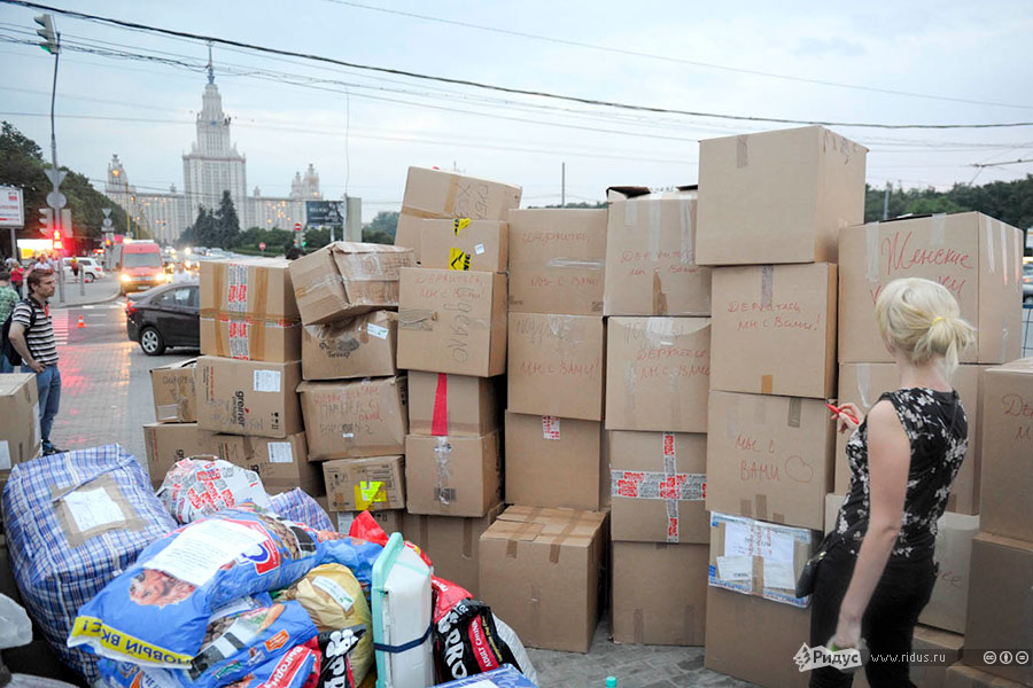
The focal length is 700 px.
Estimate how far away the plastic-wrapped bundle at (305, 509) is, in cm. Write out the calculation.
Edge pixels: (268, 500), (333, 523)
Physical size: about 31.7 cm
Apparent size = sqrt((333 - 268)^2 + (523 - 500)^2) = 69 px
Distance = focal length * physical size / apparent size = 700 * 31.7 / 69 = 321.6 cm
